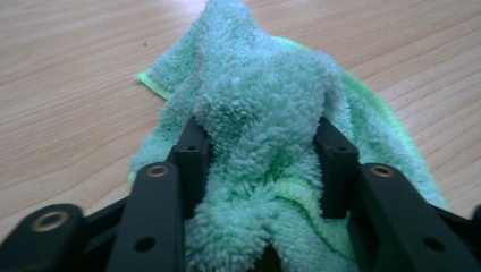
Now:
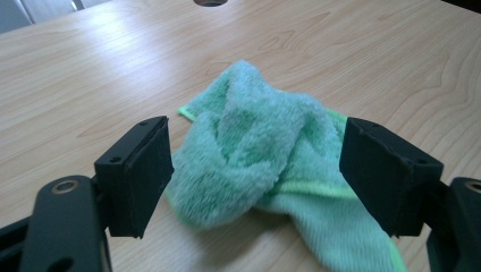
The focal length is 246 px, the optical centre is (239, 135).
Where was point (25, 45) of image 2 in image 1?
out of view
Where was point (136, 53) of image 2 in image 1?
out of view
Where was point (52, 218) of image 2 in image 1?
on the gripper
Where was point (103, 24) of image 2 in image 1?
out of view
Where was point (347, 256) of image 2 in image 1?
out of view
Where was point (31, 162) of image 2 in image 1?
out of view
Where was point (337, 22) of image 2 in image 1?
out of view
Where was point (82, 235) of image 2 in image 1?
on the gripper
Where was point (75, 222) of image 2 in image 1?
on the gripper
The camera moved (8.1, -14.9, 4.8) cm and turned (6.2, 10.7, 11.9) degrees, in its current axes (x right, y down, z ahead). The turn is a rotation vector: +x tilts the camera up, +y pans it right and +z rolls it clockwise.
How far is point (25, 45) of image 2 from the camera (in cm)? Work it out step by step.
In image 1: out of view, so can't triangulate
Estimated depth ≈ 27.3 cm
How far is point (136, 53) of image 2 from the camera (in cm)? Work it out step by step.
In image 1: out of view, so can't triangulate
Estimated depth ≈ 26.5 cm
